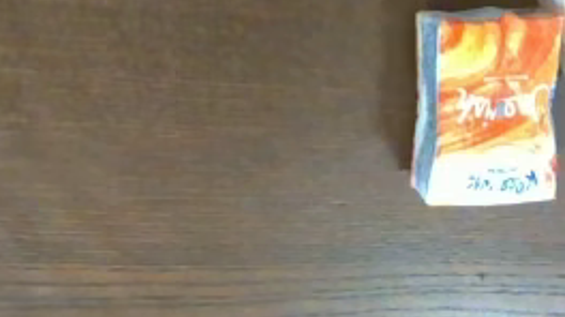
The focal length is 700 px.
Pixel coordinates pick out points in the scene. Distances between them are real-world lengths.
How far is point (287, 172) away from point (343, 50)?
5.7cm

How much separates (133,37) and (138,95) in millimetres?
24

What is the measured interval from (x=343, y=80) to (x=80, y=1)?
0.11 metres

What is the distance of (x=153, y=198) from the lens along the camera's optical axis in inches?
11.75

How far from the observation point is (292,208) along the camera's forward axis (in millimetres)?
305

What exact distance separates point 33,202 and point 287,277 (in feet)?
0.38

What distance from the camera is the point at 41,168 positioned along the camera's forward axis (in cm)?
29.1

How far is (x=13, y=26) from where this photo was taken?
0.27 m

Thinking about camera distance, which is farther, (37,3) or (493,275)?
(493,275)

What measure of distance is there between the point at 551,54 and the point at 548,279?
11.2 centimetres

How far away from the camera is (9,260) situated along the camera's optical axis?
301mm

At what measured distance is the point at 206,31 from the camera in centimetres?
28.1

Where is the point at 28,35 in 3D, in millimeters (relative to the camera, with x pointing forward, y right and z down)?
(275, -103, -50)

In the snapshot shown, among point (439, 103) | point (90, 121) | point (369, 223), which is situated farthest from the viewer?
point (369, 223)

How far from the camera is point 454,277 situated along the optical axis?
321mm

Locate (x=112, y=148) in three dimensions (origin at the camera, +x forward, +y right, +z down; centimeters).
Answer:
(29.1, -7.2, -0.4)

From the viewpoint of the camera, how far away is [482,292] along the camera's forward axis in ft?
1.06

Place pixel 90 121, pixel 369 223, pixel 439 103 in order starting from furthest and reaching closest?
pixel 369 223
pixel 90 121
pixel 439 103

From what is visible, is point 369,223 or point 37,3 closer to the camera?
point 37,3

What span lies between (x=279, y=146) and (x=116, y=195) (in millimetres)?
73

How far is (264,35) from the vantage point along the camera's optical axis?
0.929ft

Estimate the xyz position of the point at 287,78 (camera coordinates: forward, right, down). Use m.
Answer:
(0.289, 0.002, -0.034)

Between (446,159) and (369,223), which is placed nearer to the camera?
(446,159)
